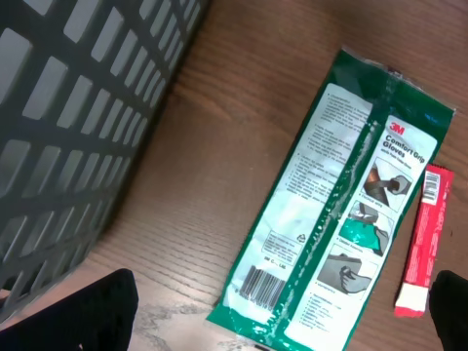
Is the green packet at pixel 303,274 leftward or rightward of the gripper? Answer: Right.
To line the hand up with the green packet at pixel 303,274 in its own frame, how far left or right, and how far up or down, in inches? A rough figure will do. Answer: Move the gripper 1 in right and 6 in down.
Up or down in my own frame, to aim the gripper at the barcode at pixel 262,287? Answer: To aim directly at the barcode at pixel 262,287, the end effector must shift, in its own frame, down.
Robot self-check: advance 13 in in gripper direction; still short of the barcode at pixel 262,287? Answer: no
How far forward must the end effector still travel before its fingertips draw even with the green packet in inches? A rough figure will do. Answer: The green packet is 6 in ahead.
